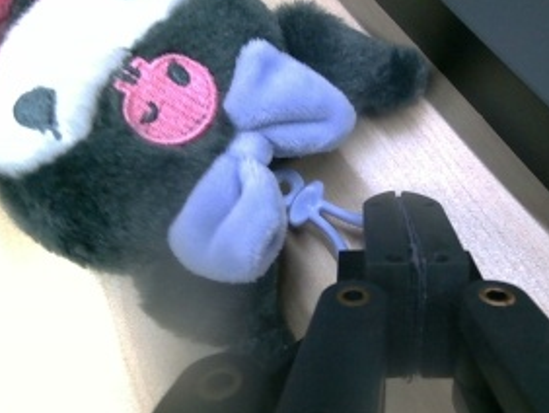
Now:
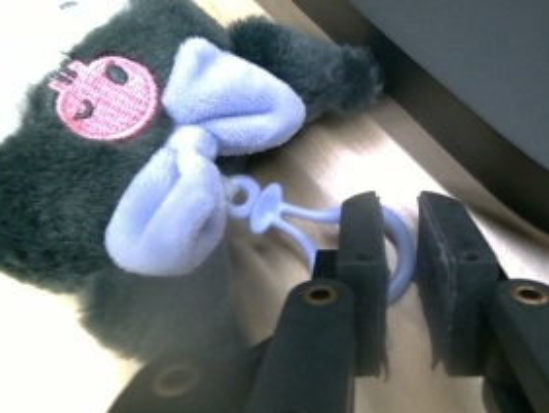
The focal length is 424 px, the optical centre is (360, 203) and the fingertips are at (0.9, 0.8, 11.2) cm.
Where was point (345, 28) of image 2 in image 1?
[412, 12]
